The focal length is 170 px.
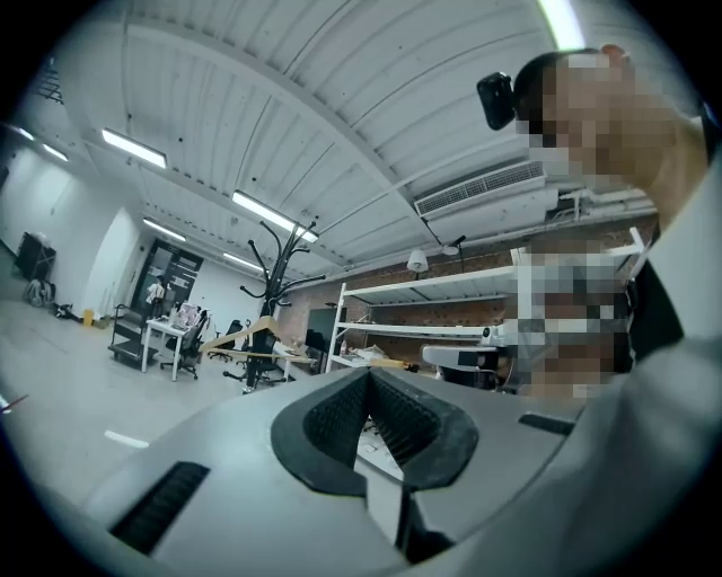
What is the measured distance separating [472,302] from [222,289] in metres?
6.22

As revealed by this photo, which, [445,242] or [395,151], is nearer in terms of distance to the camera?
[395,151]

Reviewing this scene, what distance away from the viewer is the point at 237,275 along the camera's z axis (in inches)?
189.12

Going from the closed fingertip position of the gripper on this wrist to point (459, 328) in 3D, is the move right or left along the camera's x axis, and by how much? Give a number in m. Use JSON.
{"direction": "right", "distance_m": 0.725}

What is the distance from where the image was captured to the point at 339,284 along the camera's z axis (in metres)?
3.67

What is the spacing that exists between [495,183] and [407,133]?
88.0cm

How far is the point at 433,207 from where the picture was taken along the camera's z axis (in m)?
1.58

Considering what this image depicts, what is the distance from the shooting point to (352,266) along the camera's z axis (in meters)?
3.50

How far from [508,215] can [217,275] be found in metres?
6.72

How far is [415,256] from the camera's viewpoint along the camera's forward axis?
1.71 meters

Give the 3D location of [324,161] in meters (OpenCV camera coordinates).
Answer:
(-0.406, -1.328, 1.542)

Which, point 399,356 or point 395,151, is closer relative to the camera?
point 395,151

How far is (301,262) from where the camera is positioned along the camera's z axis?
419.4cm

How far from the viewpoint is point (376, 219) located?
91.53 inches

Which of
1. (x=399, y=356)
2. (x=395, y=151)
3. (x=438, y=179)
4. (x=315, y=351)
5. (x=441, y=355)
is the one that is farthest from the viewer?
(x=315, y=351)

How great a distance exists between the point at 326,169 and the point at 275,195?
924 millimetres

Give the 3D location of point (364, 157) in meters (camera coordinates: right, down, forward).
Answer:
(0.019, -1.115, 1.254)

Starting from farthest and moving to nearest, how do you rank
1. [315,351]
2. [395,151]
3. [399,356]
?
[315,351], [399,356], [395,151]

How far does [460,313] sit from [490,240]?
0.92 metres

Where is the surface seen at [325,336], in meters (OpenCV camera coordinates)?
(-0.608, 0.808, 2.684)

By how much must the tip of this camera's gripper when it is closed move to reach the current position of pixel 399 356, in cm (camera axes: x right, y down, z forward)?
(47.5, 85.7, 199.0)

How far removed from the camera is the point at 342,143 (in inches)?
45.32

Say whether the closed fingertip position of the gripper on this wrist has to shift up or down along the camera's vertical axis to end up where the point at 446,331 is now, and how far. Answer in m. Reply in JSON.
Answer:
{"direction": "down", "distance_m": 0.297}

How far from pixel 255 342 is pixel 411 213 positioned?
73.92 inches

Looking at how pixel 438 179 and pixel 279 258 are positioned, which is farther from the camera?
pixel 438 179

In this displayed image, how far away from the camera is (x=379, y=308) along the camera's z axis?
2.61 metres

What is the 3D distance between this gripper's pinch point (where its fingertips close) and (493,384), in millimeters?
257
